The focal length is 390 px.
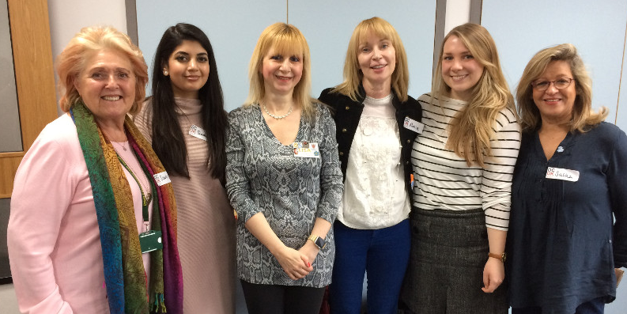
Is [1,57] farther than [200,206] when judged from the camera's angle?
Yes

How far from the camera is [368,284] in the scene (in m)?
1.94

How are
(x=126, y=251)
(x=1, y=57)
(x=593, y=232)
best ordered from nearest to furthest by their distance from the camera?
(x=126, y=251)
(x=593, y=232)
(x=1, y=57)

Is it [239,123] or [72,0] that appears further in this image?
[72,0]

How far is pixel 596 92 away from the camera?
326 cm

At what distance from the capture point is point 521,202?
5.69ft

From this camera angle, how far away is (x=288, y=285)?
5.40 feet

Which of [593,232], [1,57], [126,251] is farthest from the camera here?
[1,57]

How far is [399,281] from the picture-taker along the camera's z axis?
1904mm

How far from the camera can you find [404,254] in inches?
74.4

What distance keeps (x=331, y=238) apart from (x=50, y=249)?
1.03 meters

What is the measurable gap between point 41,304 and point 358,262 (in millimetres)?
1227

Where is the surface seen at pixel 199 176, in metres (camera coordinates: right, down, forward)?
(-0.50, 0.09, 1.72)

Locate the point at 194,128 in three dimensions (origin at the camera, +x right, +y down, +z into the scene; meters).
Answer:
(-0.52, -0.13, 1.72)

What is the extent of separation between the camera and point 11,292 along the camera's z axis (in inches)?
95.8

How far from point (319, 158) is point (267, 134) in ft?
0.79

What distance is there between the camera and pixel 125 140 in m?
1.43

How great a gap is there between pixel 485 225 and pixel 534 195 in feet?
0.82

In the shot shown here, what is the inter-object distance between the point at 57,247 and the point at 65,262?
5 cm

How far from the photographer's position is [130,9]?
7.86 feet

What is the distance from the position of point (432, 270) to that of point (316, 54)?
168cm

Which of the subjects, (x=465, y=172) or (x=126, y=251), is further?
(x=465, y=172)

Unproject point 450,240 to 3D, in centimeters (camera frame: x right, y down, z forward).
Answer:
(63, 39, 181)
